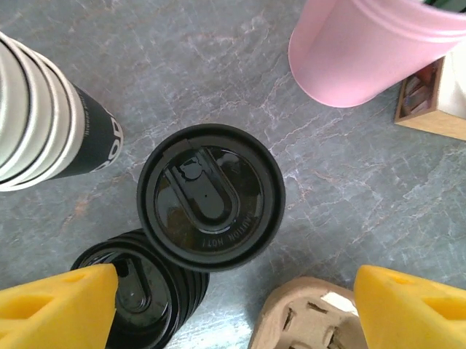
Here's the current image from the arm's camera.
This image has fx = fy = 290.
[request] When pixel columns are numbered from the right, which object has the smaller column index, the pink straw cup at x=378, y=51 or the takeout coffee at x=212, y=197?
[reply] The pink straw cup
[request] If the takeout coffee at x=212, y=197 and the pink straw cup at x=378, y=51 traded places, would the takeout coffee at x=212, y=197 end up to the right or left of the pink straw cup at x=378, y=51?
[reply] Right
